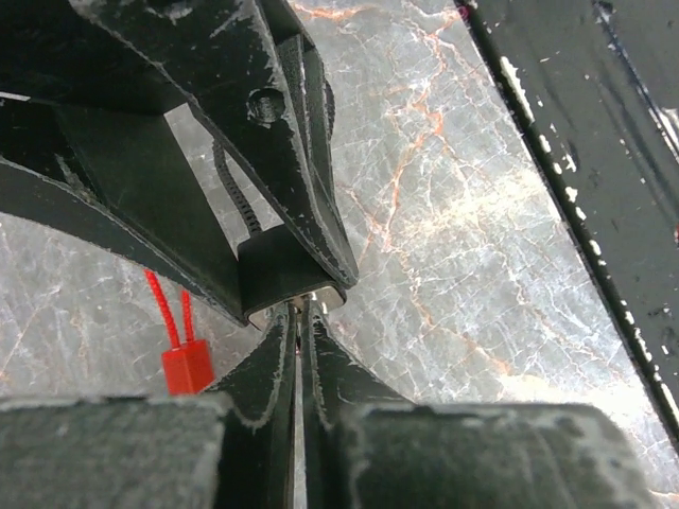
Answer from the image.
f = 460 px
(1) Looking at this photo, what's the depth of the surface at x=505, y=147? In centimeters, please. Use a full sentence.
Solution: Looking through the camera, the surface at x=505, y=147 is about 28.3 cm away.
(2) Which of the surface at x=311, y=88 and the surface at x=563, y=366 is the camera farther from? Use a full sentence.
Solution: Seen from the camera, of the surface at x=311, y=88 and the surface at x=563, y=366 the further one is the surface at x=563, y=366.
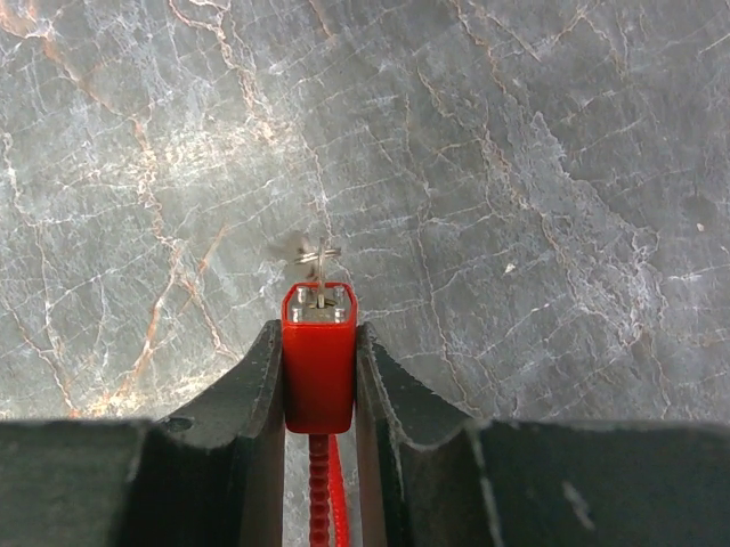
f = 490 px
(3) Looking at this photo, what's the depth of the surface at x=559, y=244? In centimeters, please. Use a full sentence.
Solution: Looking through the camera, the surface at x=559, y=244 is about 19.7 cm away.
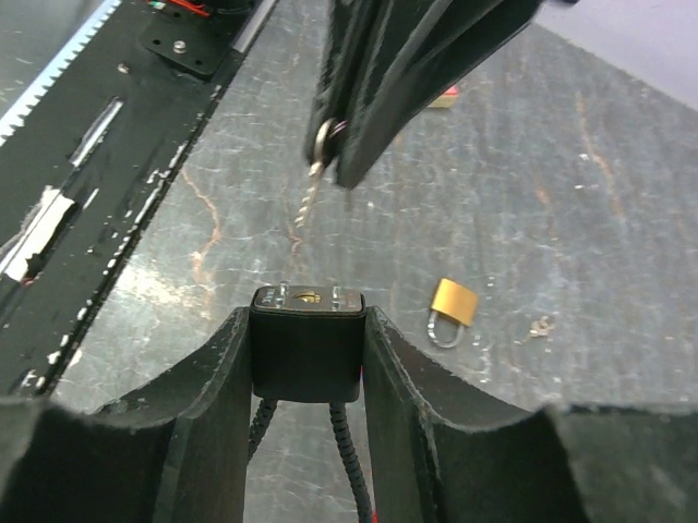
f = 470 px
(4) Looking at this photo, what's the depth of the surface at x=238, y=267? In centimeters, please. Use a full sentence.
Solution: Looking through the camera, the surface at x=238, y=267 is about 36.4 cm away.
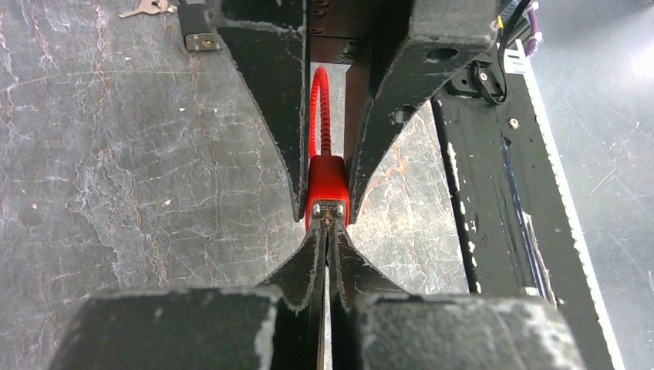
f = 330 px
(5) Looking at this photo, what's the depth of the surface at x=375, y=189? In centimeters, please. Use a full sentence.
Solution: Looking through the camera, the surface at x=375, y=189 is about 27.1 cm away.
